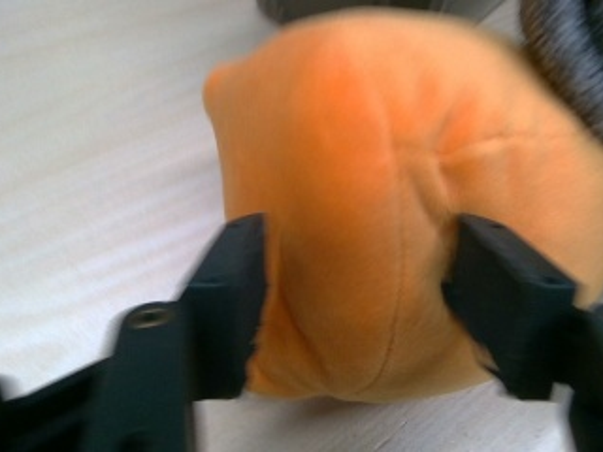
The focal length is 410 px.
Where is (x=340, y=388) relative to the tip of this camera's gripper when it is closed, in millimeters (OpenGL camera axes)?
(-5, -41, -9)

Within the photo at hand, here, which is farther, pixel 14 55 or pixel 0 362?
pixel 14 55

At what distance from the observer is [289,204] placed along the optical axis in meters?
0.10

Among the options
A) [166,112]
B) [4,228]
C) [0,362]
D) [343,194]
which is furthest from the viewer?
[166,112]

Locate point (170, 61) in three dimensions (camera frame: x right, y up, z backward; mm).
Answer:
(-77, 97, -246)

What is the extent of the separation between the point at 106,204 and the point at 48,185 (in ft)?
0.10

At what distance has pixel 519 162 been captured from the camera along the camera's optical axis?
0.317 ft

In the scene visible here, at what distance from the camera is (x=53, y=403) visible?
64 mm

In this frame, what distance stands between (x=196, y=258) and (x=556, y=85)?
0.15 meters

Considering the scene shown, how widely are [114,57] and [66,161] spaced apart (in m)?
0.08

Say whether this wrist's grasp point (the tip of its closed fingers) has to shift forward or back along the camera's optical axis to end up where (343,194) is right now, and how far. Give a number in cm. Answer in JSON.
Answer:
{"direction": "back", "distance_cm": 1.9}

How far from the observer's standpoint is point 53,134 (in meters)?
0.21

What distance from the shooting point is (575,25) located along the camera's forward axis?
0.12 meters

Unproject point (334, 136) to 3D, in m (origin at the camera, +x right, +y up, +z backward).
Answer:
(0.008, 0.021, -0.095)

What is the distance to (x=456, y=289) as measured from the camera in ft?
0.30

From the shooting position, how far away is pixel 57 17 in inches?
10.35

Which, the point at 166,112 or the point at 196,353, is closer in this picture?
the point at 196,353

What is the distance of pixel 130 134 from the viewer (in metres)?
0.21

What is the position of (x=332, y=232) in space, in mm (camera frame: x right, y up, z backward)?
(7, -2, -95)

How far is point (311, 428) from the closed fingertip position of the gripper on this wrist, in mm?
72

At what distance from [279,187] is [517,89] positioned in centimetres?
7.4

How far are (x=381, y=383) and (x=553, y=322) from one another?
0.206 ft

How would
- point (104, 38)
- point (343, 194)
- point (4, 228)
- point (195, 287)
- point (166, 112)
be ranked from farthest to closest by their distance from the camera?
point (104, 38)
point (166, 112)
point (4, 228)
point (343, 194)
point (195, 287)

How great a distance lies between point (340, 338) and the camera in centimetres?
10.0

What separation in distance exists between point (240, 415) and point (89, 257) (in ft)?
0.30

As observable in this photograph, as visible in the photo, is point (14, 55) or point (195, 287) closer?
point (195, 287)

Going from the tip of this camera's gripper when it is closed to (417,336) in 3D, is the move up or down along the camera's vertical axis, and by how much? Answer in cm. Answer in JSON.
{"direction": "down", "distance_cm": 1.9}
